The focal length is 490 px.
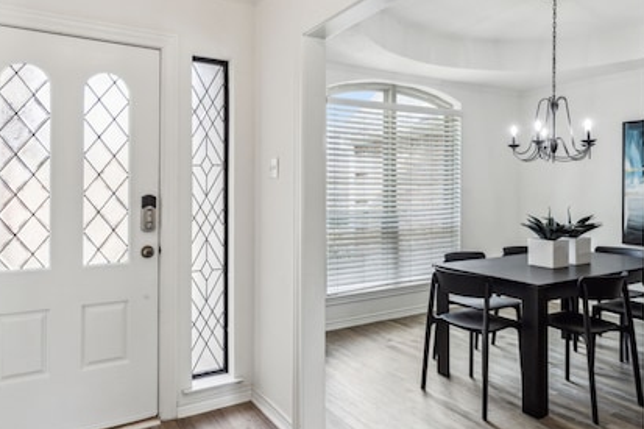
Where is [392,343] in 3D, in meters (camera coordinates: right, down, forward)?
(0.56, 1.05, 4.03)

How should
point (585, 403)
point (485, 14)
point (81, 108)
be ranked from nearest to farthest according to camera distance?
point (81, 108) → point (585, 403) → point (485, 14)

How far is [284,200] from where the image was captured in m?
2.56

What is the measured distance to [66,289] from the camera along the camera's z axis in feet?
7.70

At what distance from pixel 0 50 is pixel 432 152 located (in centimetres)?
386

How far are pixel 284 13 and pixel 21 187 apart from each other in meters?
1.58

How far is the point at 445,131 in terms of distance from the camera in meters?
5.08

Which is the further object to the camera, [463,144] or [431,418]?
[463,144]

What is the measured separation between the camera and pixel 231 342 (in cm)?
286

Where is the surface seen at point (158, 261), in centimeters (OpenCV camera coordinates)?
(-88, 25, 257)

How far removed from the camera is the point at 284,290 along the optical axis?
2583mm

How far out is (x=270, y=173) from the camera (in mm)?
2681

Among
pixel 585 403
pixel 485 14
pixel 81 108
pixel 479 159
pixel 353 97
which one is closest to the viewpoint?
pixel 81 108

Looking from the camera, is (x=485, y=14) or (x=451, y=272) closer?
(x=451, y=272)

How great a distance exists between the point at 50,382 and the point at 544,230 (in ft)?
10.2

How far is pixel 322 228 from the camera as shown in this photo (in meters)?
2.45

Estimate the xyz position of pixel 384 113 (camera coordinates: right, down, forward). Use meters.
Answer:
(0.59, -0.97, 4.61)

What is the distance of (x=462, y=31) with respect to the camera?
427cm

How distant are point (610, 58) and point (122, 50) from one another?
412 cm

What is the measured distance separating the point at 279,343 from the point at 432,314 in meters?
1.15

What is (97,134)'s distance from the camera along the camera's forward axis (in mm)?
2389

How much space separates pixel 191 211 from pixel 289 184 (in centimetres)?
58

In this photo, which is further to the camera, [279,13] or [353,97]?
[353,97]
